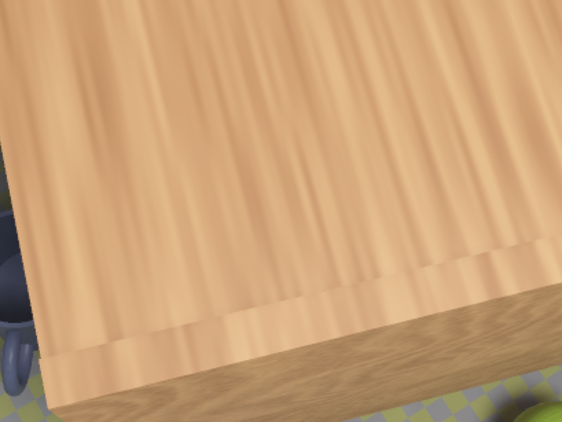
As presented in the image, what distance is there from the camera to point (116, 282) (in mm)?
232

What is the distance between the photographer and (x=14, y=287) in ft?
2.323

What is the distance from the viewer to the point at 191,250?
0.235 metres

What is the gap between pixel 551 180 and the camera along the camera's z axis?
0.249 metres

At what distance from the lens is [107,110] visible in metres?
0.243
